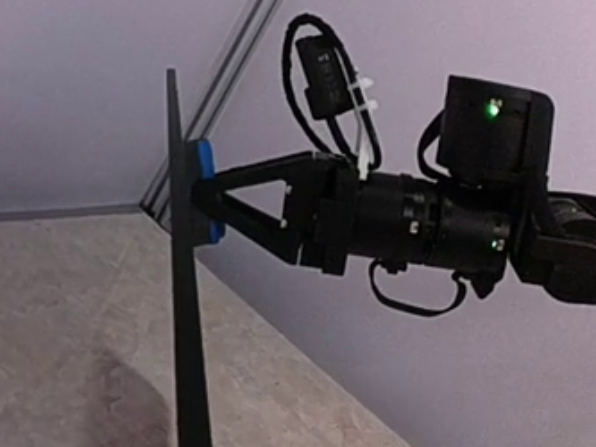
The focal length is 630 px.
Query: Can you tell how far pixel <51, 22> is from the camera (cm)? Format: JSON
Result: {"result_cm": 58.9}
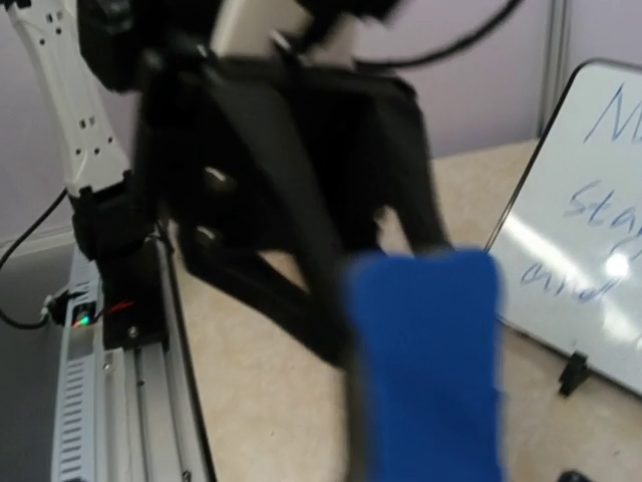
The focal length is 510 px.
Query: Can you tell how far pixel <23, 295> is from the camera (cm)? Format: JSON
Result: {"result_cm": 60.0}
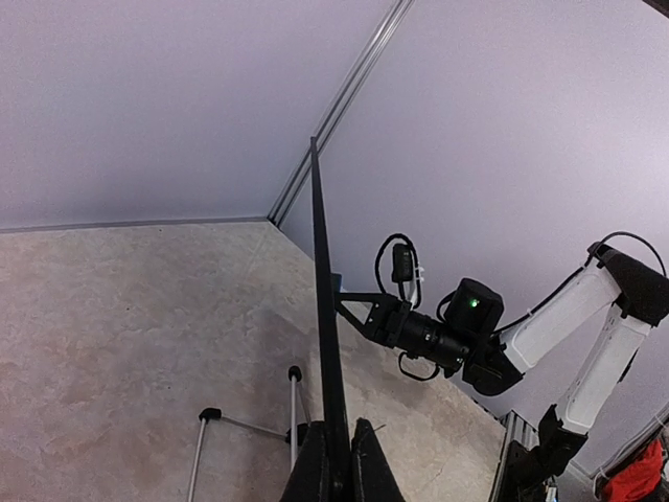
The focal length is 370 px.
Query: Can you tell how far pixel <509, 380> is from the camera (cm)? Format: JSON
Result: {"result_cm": 44.4}
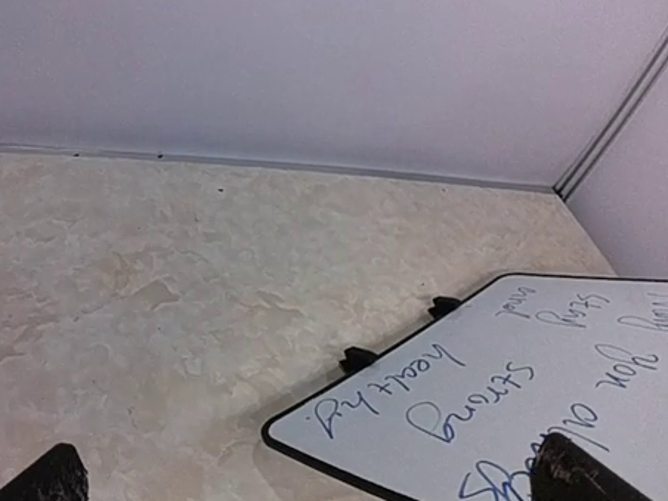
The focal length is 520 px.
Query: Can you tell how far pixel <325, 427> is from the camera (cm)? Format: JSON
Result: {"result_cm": 37.3}
